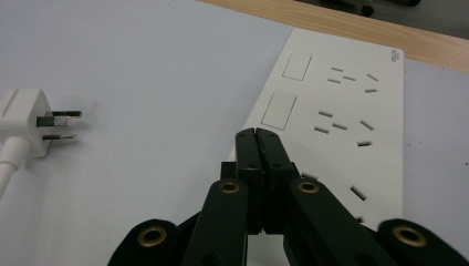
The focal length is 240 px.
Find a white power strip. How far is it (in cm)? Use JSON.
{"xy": [330, 104], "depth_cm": 14.7}
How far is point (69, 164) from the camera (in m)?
0.154
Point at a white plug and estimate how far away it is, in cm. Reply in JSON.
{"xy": [30, 121], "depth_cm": 13.8}
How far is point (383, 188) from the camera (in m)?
0.114
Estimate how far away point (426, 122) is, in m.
0.168
